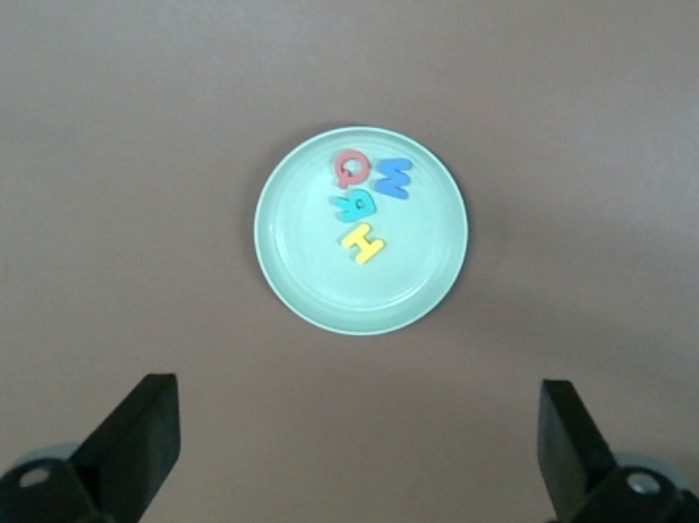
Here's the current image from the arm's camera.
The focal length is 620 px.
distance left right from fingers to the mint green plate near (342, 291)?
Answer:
46 mm left
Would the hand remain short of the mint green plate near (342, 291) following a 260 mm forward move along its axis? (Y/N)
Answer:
Y
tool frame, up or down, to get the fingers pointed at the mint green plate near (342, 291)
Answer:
down
